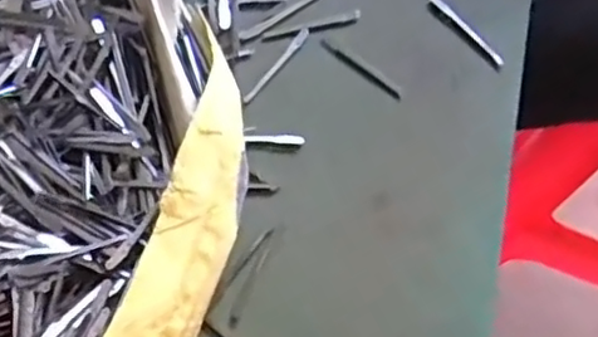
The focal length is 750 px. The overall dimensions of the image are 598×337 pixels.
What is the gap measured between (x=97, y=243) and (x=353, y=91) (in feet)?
0.649

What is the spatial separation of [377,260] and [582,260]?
60.8cm

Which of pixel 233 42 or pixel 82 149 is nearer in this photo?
pixel 82 149

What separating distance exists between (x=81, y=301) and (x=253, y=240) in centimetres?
11.0

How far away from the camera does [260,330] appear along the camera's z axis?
0.434 meters

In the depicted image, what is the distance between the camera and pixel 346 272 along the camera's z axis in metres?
0.455

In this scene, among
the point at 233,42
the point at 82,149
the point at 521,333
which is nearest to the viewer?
the point at 82,149

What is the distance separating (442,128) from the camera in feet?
1.638

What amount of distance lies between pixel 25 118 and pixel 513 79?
31.2 centimetres

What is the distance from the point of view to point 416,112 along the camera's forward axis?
1.649 feet

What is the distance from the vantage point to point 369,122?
49.7 cm

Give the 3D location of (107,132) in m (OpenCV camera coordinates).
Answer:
(-0.116, -0.022, 0.443)

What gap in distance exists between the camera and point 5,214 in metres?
0.405

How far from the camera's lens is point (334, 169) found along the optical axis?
48.3 centimetres

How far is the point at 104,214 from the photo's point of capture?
427 millimetres

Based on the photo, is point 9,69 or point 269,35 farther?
point 269,35

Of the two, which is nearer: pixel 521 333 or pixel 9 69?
pixel 9 69

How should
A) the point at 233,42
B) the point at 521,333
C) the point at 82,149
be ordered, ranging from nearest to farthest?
the point at 82,149 < the point at 233,42 < the point at 521,333

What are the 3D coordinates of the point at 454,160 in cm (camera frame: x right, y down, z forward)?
(9.6, -0.4, 49.1)

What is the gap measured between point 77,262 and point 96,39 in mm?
149

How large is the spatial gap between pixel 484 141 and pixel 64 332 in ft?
0.928

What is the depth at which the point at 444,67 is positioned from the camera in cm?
51.8

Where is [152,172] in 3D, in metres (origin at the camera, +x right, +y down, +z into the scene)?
(-0.090, 0.003, 0.449)
